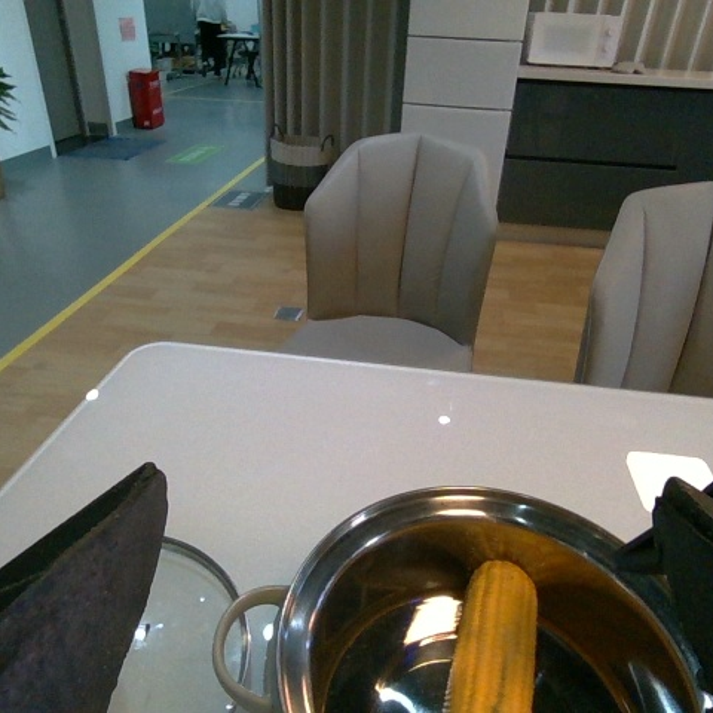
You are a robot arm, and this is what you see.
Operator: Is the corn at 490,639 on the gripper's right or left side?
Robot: Right.
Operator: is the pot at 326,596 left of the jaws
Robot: Yes.
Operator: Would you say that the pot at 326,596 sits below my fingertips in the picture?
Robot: Yes.
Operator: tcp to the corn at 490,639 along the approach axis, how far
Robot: 0.139 m.
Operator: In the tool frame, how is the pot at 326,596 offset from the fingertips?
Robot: Left by 0.025 m, down by 0.218 m and forward by 0.153 m.
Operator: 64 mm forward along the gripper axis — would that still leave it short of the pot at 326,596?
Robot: Yes.
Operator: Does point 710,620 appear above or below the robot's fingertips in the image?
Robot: Below.
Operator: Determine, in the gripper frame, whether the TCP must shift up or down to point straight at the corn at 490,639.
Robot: Down.
